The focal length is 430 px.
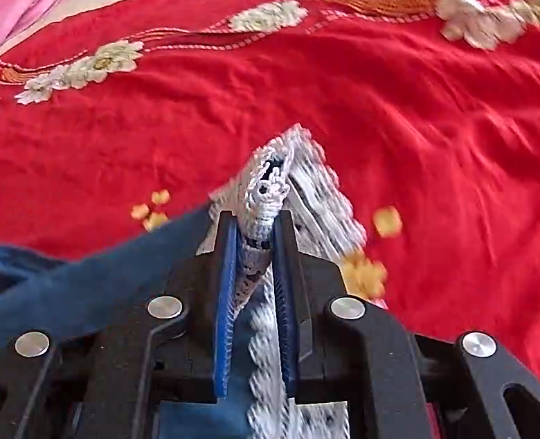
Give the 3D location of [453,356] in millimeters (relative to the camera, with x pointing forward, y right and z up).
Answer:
(73, 34, -27)

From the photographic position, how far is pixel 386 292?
239 mm

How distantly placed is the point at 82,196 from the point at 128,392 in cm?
32.7

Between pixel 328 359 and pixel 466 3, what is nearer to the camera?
pixel 328 359

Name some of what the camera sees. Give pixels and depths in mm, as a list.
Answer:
- red floral bedspread [458, 112]: 292 mm

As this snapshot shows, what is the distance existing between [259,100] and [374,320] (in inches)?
13.19

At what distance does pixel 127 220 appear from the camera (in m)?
0.324

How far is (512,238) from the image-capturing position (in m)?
0.235

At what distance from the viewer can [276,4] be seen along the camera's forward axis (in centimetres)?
49.9

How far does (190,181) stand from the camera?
33.9cm

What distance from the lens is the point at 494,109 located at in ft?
0.928

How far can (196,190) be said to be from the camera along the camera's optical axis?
0.331 metres

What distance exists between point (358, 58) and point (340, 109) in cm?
5.8

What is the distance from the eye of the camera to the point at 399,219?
25.8 centimetres

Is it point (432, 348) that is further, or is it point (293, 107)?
point (293, 107)

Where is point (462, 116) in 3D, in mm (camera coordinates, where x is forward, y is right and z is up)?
(286, 143, 70)

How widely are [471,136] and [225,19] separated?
0.376 metres
